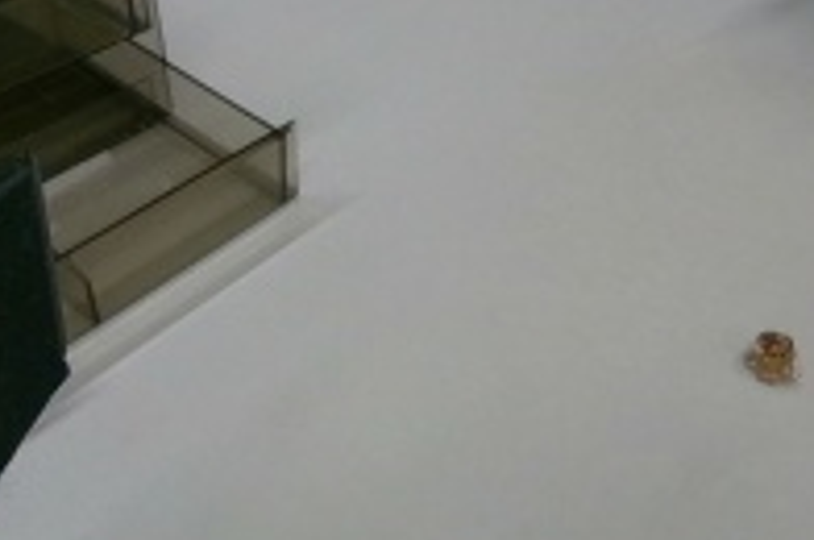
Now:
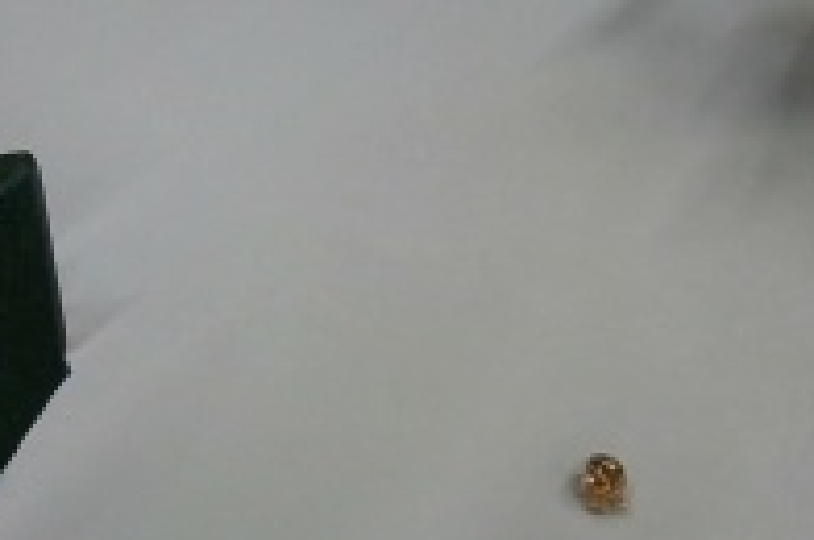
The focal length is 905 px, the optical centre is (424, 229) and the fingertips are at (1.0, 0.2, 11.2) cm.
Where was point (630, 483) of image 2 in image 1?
[799, 357]
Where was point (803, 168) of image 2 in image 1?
out of view
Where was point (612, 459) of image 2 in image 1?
[783, 335]
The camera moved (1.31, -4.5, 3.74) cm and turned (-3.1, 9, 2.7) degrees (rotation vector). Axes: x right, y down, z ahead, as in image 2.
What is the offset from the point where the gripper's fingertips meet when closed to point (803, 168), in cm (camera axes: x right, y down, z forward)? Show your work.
In image 1: out of view, so can't triangulate
Depth ≈ 34.0 cm
Right of the camera = (x − centre x) × depth ÷ focal length = (803 − 424) × 34.0 ÷ 905 = 14.2 cm
Down from the camera = (y − centre y) × depth ÷ focal length = (168 − 229) × 34.0 ÷ 905 = -2.3 cm
Offset = (right, down, depth) − fingertips = (14.2, -2.3, 34.0) − (1.0, 0.2, 11.2) = (13.2, -2.5, 22.8) cm
Is that point where the fingertips would close? no
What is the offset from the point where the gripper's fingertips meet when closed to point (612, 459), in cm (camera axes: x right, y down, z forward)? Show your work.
In image 1: (783, 335)
Lens distortion: small
Without the rotation = (783, 335) rotated by (3.1, -9, -2.7) degrees = (629, 269)
Shift in y = 269 − 459 = -190 px
Pixels from centre = 269 − 229 = 40 px
Depth = (focal length × move down − pixels from centre × move ahead) ÷ shift = (905 × (-4.5) − 40 × 3.74) ÷ (-190) = (-4072.5 − 149.6) ÷ (-190) = -4222.1 ÷ (-190) = 22.2 cm
Right of the camera = (x − centre x) × depth ÷ focal length = (612 − 424) × 22.2 ÷ 905 = 4.6 cm
Down from the camera = (y − centre y) × depth ÷ focal length = (459 − 229) × 22.2 ÷ 905 = 5.6 cm
Offset = (right, down, depth) − fingertips = (4.6, 5.6, 22.2) − (1.0, 0.2, 11.2) = (3.6, 5.4, 11.0) cm
Is that point where the fingertips would close? no
